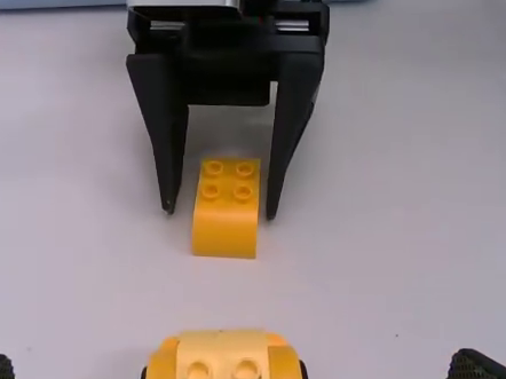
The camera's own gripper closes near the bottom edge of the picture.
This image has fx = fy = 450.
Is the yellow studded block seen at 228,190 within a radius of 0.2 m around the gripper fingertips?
yes
